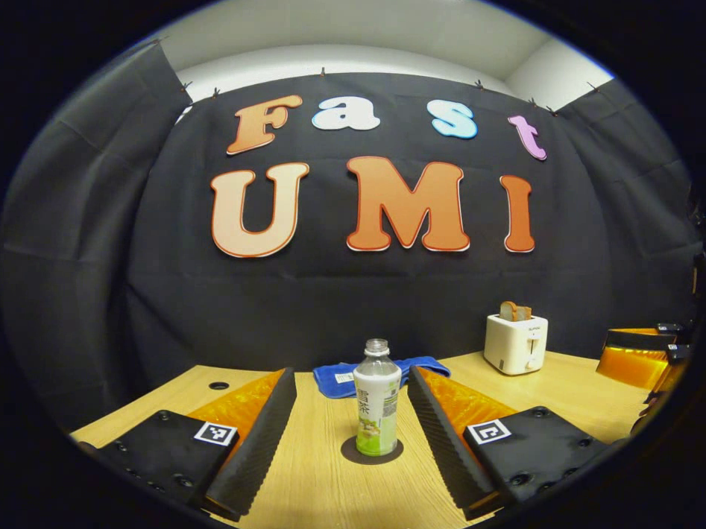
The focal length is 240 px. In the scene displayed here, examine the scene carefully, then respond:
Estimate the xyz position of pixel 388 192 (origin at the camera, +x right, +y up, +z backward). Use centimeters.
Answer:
(9.4, 21.8, -60.6)

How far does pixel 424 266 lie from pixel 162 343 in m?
0.831

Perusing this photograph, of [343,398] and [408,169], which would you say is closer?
[343,398]

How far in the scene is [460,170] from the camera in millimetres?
643

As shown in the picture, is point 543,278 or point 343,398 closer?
point 343,398

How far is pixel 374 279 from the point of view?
0.597 meters

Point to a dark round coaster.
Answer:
(372, 460)

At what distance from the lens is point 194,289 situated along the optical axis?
0.552 meters

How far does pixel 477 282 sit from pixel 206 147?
1026mm

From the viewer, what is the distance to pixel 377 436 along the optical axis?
216mm

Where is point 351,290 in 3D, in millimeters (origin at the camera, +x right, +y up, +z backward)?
(-4, -75, -590)

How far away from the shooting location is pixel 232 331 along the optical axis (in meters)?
0.557

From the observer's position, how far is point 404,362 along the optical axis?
1.847ft

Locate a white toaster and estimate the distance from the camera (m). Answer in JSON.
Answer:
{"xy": [515, 342], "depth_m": 0.450}

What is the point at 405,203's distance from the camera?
610mm

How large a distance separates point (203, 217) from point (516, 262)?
94.9cm

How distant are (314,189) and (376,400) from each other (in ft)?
1.852

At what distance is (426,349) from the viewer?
2.057 ft

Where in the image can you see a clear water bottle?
(377, 400)

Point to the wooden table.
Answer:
(320, 482)

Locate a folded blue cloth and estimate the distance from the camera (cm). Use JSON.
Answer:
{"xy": [338, 378], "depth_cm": 51.5}
